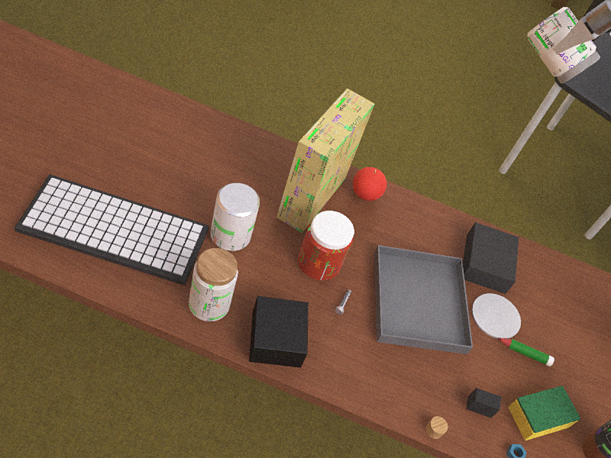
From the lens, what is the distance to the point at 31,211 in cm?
120.9

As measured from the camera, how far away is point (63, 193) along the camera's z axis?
124.5 centimetres

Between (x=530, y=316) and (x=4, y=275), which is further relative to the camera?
(x=4, y=275)

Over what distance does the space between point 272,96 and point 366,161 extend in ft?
1.404

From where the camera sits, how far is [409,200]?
1.436 m

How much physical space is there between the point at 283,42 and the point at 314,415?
1536 mm

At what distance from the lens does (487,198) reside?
251.2cm

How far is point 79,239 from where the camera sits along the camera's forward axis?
1.196 metres

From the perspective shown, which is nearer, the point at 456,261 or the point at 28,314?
the point at 456,261

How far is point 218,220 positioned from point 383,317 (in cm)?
33.6

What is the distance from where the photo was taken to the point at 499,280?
1.317 metres

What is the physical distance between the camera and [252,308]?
1208 millimetres

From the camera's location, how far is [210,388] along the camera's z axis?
6.122 ft

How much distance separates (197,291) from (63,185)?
346 millimetres

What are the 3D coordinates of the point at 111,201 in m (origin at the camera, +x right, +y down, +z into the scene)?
(-0.346, -0.048, 1.256)

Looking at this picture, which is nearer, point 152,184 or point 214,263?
point 214,263

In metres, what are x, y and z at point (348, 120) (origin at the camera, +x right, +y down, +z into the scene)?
(0.075, -0.189, 1.228)
